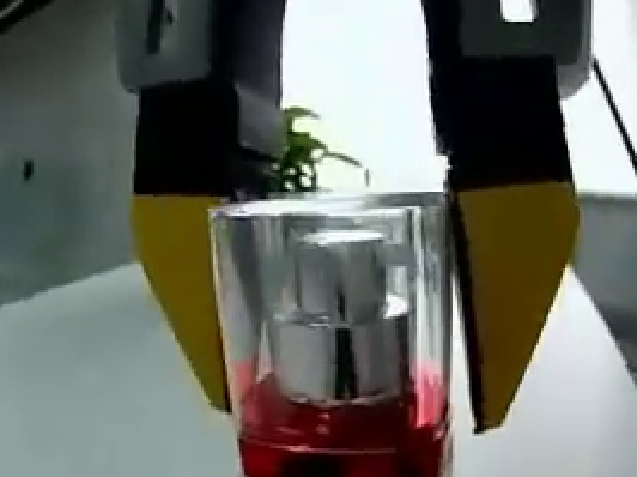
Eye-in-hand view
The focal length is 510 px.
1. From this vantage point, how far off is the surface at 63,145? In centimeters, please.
268.1 cm, roughly.
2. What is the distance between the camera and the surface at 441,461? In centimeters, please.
About 7.8 cm.
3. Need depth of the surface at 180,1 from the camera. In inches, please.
The camera is 3.7 in from the surface at 180,1.
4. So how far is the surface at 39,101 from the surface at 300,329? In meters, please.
Around 3.279 m, point to point.
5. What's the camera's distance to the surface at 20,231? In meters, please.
The surface at 20,231 sits about 2.805 m away.
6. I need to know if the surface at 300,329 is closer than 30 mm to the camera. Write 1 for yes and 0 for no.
0
